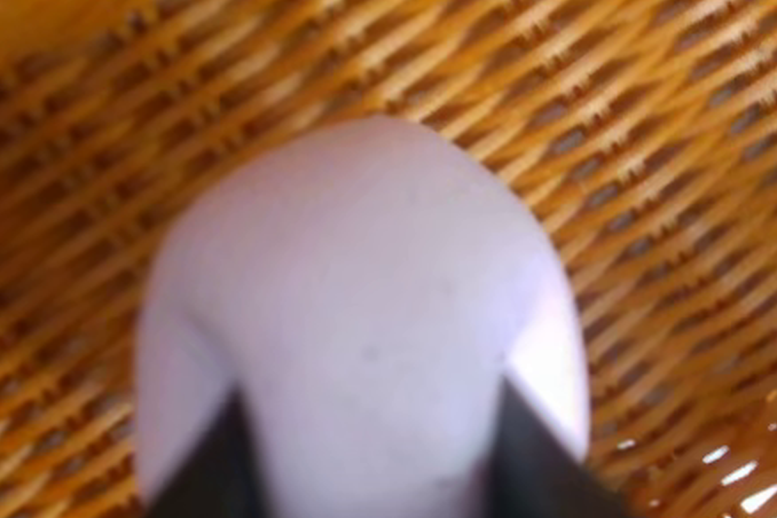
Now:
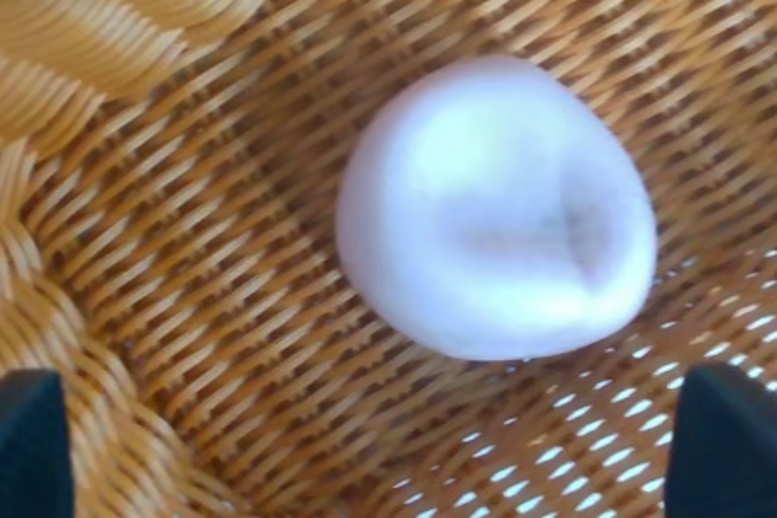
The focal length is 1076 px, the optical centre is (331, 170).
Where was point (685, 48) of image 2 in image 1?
[670, 109]
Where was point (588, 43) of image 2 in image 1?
[521, 108]
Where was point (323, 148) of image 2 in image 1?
[120, 287]
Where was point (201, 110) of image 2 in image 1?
out of view
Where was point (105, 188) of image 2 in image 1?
out of view
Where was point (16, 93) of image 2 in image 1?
out of view
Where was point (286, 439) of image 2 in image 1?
out of view
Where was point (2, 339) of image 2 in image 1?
out of view
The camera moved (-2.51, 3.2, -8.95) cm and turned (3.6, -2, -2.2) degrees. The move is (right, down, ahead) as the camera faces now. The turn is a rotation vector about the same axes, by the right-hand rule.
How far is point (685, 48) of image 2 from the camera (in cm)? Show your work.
In image 1: (670, 109)
Lens distortion: small
With the camera's turn undone = (670, 109) rotated by (-3.6, 2, 2.2) degrees = (712, 190)
Shift in y = 190 − 48 = 142 px
Pixels from centre = 190 − 170 = 20 px
Depth = (focal length × move down − pixels from centre × move ahead) / shift = (1076 × 3.2 − 20 × (-8.95)) / 142 = (3443.2 − (-179)) / 142 = 3622.2 / 142 = 25.5 cm
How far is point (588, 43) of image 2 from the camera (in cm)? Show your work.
In image 1: (521, 108)
Lens distortion: small
With the camera's turn undone = (521, 108) rotated by (-3.6, 2, 2.2) degrees = (561, 184)
Shift in y = 184 − 43 = 141 px
Pixels from centre = 184 − 170 = 14 px
Depth = (focal length × move down − pixels from centre × move ahead) / shift = (1076 × 3.2 − 14 × (-8.95)) / 141 = (3443.2 − (-125.3)) / 141 = 3568.5 / 141 = 25.3 cm
